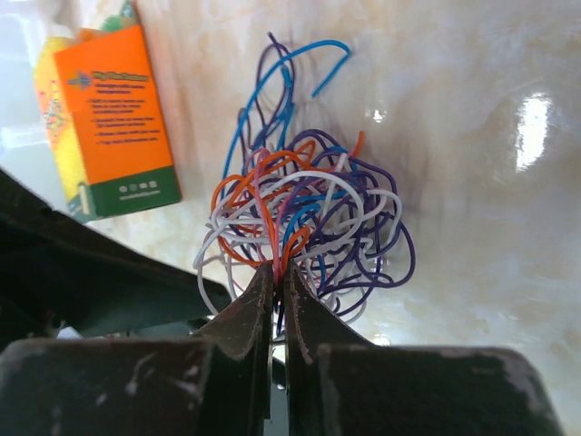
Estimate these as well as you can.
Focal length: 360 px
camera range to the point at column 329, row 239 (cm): 14.7
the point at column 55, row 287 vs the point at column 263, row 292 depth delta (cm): 4.1
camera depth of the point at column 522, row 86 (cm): 11.3
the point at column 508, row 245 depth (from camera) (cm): 12.7
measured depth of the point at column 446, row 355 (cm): 3.3
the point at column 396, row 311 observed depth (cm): 16.8
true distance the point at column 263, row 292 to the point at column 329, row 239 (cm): 4.9
